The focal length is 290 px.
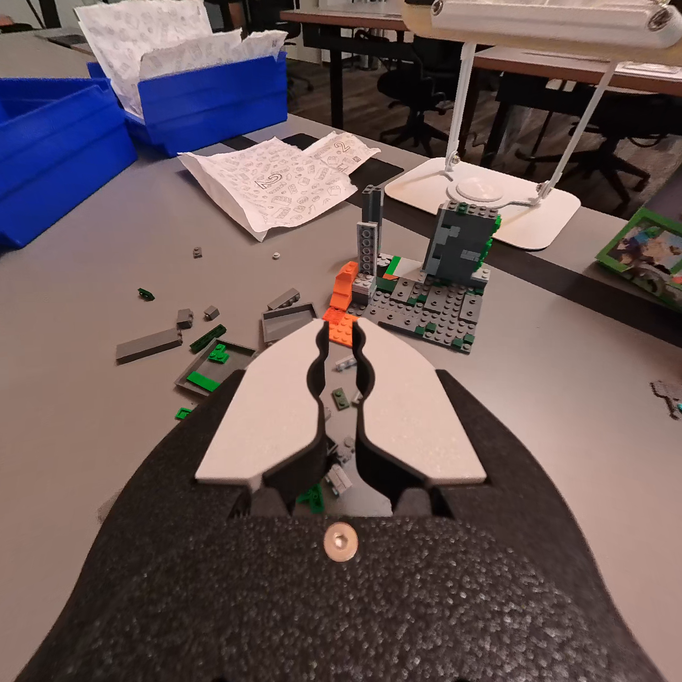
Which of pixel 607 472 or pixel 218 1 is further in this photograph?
pixel 218 1

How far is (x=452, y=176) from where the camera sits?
42.2 centimetres

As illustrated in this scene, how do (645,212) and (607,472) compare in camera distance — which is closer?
(607,472)

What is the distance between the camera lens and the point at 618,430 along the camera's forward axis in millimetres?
198

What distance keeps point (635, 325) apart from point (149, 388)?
1.368 feet

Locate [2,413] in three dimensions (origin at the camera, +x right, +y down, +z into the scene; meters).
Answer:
(-0.252, 0.054, 0.213)

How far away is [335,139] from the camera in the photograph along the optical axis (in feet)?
1.546

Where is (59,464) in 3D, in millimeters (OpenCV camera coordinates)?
(-187, 82, 190)

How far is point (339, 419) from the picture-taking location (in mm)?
206

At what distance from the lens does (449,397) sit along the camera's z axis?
8.4cm

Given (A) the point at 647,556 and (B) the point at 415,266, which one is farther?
(B) the point at 415,266

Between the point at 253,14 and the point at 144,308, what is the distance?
4.072 metres

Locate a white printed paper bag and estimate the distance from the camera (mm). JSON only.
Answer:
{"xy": [273, 184], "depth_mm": 424}

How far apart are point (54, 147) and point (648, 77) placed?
5.109ft

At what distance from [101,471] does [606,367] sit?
0.377 m

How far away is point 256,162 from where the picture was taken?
47.1cm

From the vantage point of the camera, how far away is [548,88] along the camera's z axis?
3.778ft

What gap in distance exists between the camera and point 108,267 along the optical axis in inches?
12.52

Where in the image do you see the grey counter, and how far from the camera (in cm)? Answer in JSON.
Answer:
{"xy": [92, 265], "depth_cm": 32.0}
